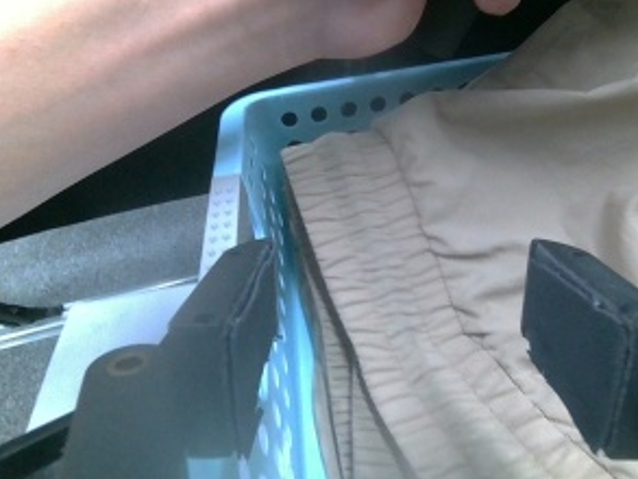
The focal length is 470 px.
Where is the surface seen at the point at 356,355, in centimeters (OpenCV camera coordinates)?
(1.4, 4.3, 17.3)

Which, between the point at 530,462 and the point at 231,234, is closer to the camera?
the point at 530,462

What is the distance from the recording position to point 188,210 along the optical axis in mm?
1422

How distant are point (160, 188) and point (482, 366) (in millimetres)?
1189

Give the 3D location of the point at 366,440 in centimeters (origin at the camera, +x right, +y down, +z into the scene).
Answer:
(1.7, 7.0, 16.1)

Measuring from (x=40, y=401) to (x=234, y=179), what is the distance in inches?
5.36

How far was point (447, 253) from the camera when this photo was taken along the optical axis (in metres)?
0.201

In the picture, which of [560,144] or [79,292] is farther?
[79,292]

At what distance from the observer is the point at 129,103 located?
0.187 m

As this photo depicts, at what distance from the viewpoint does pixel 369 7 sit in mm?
185

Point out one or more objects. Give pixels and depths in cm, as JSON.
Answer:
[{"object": "blue basket", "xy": [262, 146], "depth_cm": 23.2}]

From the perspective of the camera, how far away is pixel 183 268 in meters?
1.263

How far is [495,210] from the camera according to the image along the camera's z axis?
0.687 feet

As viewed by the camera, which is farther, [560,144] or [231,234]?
[560,144]

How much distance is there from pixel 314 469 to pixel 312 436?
0.012 m

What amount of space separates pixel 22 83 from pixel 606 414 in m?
0.198

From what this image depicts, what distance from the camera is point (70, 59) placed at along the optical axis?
17.5cm

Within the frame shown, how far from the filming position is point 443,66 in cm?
23.0
